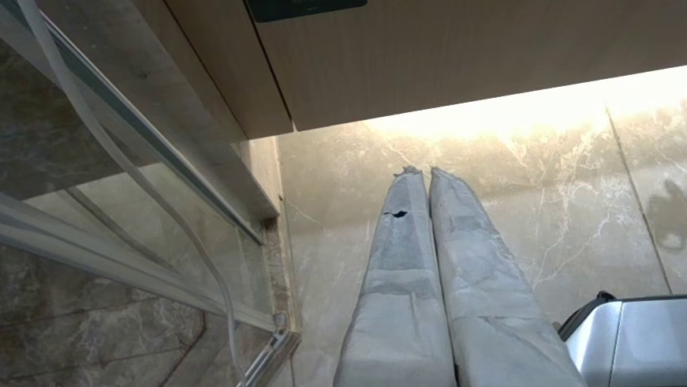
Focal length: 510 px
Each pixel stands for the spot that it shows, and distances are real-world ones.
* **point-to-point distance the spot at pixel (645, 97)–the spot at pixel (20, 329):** 100.5 centimeters
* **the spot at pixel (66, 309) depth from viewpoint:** 65.7 centimeters
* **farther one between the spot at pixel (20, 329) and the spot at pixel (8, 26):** the spot at pixel (20, 329)
